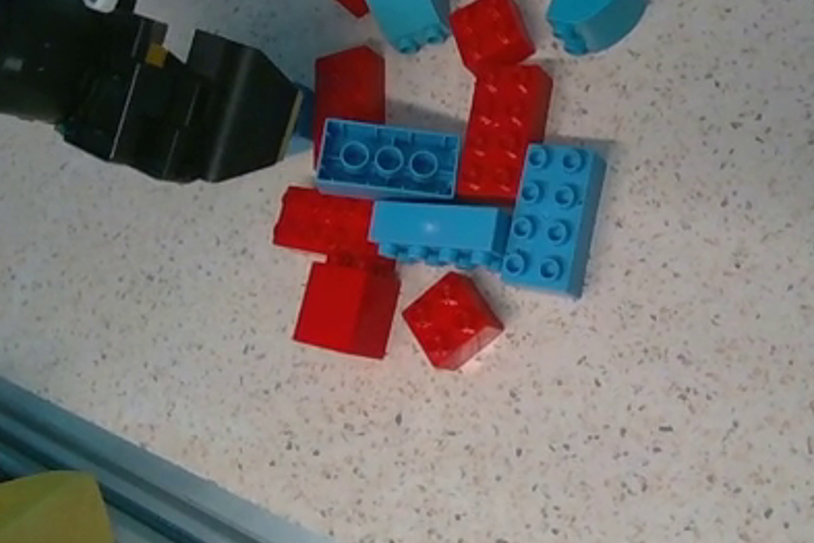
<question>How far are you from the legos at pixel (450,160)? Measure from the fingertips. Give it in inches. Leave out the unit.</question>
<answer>11.5</answer>
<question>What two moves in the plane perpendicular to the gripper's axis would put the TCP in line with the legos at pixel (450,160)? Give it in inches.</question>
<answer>left 0.9; down 2.9</answer>
